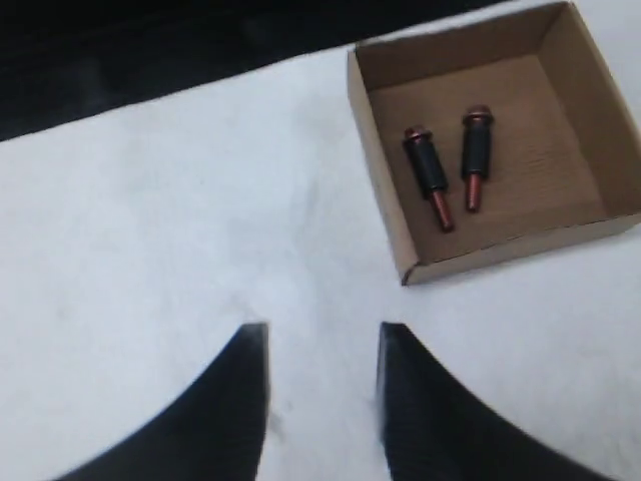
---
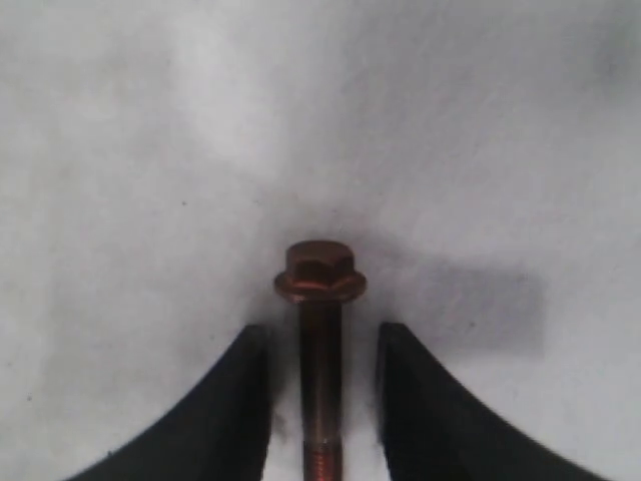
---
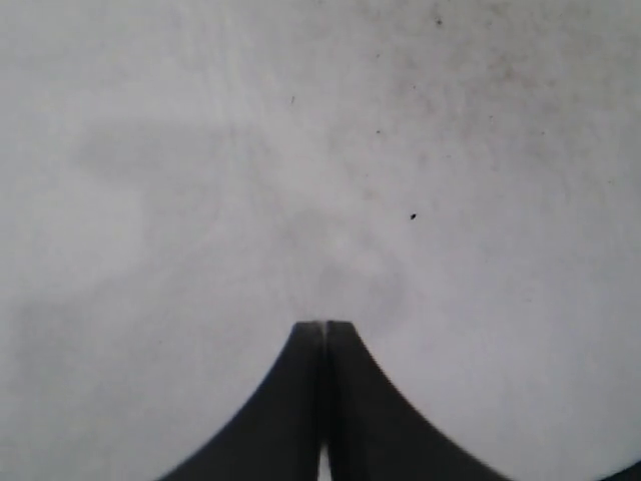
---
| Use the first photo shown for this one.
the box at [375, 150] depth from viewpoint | 30.1 cm. |
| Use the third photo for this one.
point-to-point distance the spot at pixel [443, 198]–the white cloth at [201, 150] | 14.6 cm. |
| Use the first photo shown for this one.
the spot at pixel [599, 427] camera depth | 27.8 cm. |
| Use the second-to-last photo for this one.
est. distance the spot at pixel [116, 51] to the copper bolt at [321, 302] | 7.1 cm. |
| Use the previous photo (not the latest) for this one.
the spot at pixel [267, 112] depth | 11.3 cm. |
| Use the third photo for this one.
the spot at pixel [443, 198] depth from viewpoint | 29.9 cm. |
